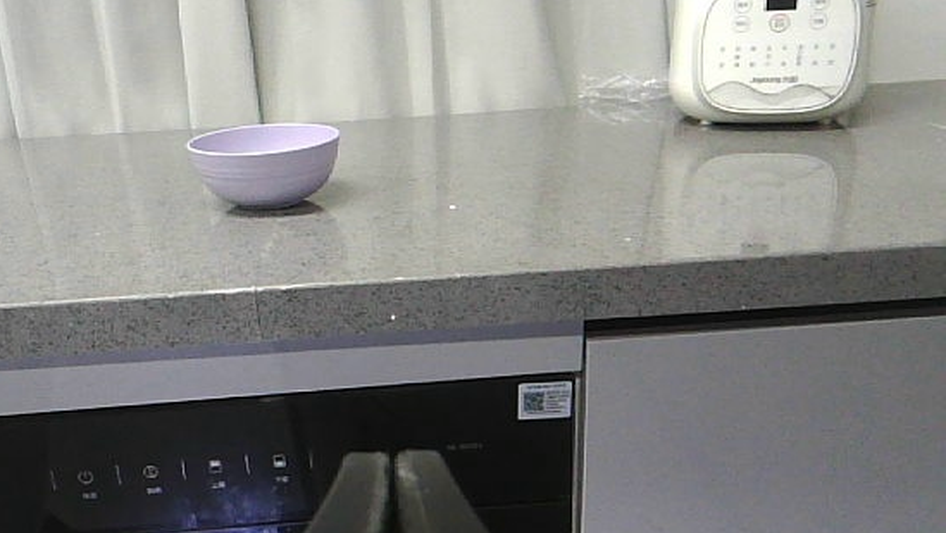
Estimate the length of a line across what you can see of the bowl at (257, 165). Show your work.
Real size ≈ 11.6 cm
Edge pixels: (193, 165), (333, 165)
Size in pixels = 333 - 193 = 140 px
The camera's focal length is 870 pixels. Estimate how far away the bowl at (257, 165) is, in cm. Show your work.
Distance from the camera = focal length × real size / size in pixels = 870 × 11.6 / 140 = 72.1 cm
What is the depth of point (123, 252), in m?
0.664
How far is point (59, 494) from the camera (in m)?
0.643
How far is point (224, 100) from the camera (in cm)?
115.4
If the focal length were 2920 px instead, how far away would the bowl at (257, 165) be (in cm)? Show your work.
Distance from the camera = focal length × real size / size in pixels = 2920 × 11.6 / 140 = 241.9 cm
